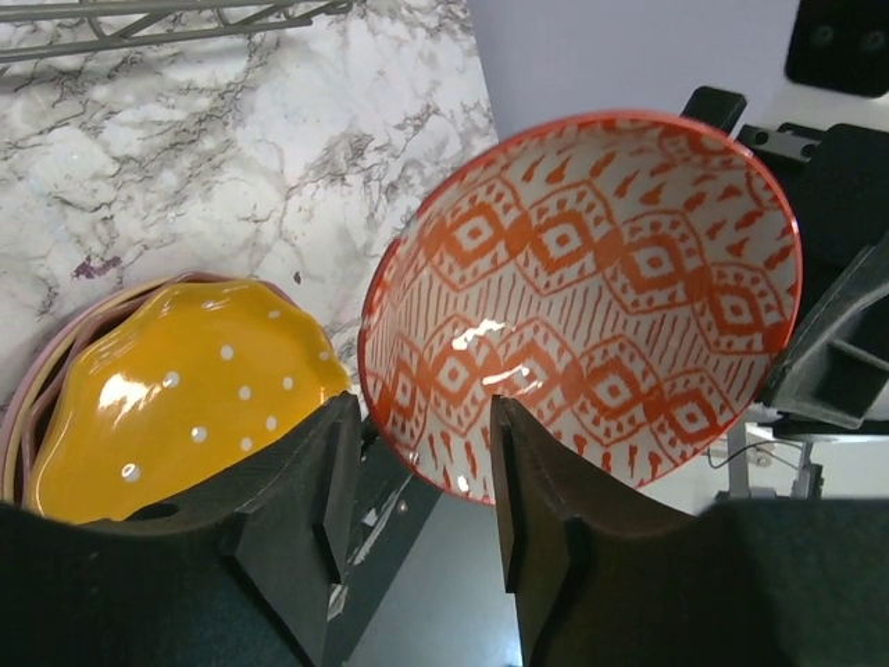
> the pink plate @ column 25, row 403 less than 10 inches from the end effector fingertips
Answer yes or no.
yes
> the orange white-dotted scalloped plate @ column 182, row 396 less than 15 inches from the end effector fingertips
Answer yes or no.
yes
